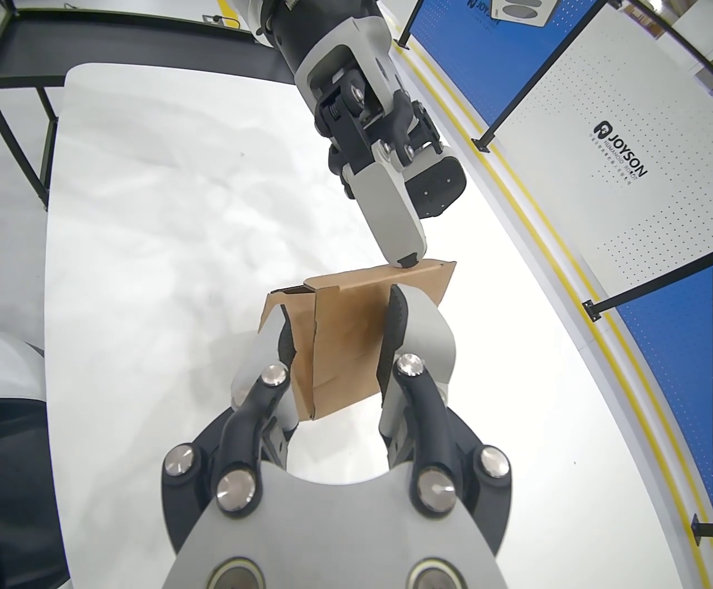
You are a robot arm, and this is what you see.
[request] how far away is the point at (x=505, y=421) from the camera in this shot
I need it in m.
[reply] The camera sees the point at (x=505, y=421) at a depth of 0.302 meters.
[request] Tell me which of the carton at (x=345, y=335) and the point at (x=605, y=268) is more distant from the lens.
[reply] Comparing the carton at (x=345, y=335) with the point at (x=605, y=268), the object at greater depth is the point at (x=605, y=268).
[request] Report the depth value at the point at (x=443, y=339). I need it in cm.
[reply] The distance from the camera to the point at (x=443, y=339) is 9.4 centimeters.
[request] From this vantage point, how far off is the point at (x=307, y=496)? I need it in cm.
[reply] The distance from the camera to the point at (x=307, y=496) is 5.7 centimeters.
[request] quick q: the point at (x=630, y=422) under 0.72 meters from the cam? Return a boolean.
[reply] False
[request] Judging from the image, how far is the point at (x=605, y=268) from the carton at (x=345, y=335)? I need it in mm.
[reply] Taking depth into account, the point at (x=605, y=268) and the carton at (x=345, y=335) are 2169 millimeters apart.
